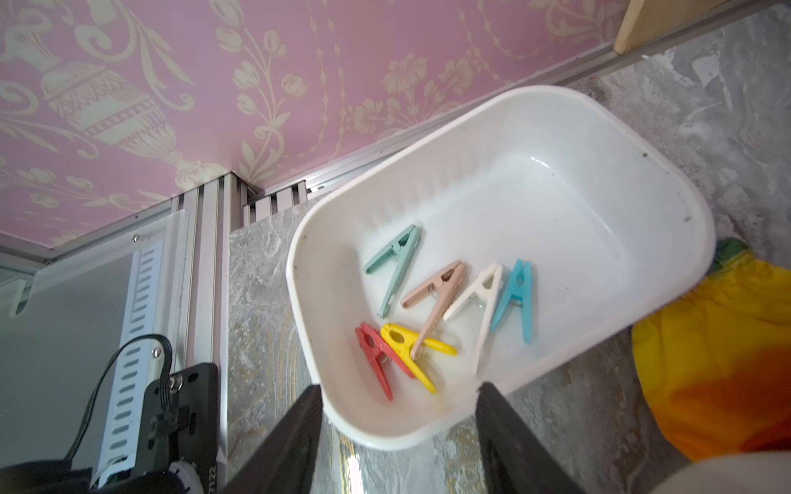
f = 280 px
Compute the lateral displacement of the white tub at (556, 205) from the center of the fingertips.
A. left: 13.3 centimeters
B. right: 13.3 centimeters
Answer: B. right: 13.3 centimeters
Is the white tub at (556, 205) higher or lower than the gripper's aim point in the wrist camera, and by what distance (centimetres)?
Answer: up: 1.0 centimeters
Give me the range from the camera to the white tub at (556, 205).
A. 23.4 centimeters
B. 46.5 centimeters
C. 11.7 centimeters
Answer: A. 23.4 centimeters
